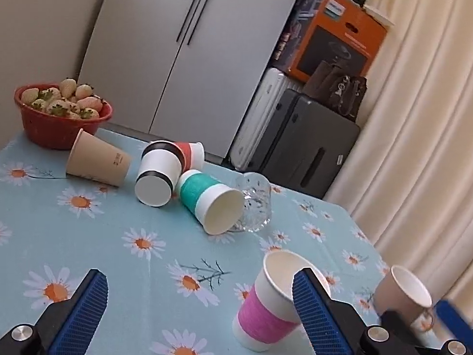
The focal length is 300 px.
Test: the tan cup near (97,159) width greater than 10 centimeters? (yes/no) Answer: No
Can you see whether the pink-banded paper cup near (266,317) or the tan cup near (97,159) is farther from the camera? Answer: I think the tan cup.
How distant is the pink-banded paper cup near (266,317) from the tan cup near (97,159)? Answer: Roughly 30.2 centimeters.
